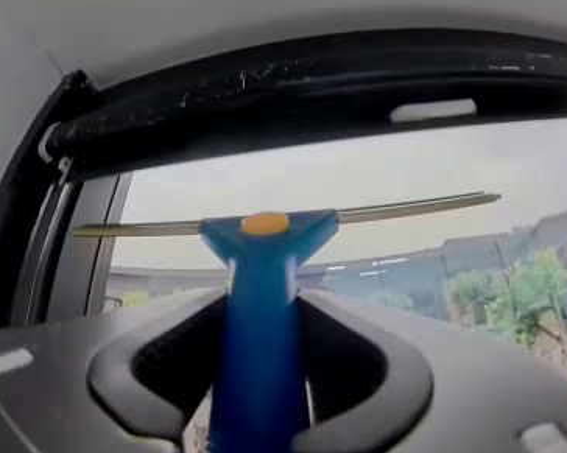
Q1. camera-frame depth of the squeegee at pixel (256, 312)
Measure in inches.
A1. 3.6 inches.

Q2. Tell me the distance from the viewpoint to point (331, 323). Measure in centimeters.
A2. 8.1 centimeters.

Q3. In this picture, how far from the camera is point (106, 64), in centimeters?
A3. 22.0 centimeters.

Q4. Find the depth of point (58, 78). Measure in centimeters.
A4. 20.7 centimeters.

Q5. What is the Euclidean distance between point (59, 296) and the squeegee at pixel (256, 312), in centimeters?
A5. 23.8 centimeters.

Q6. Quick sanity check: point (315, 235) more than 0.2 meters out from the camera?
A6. No.

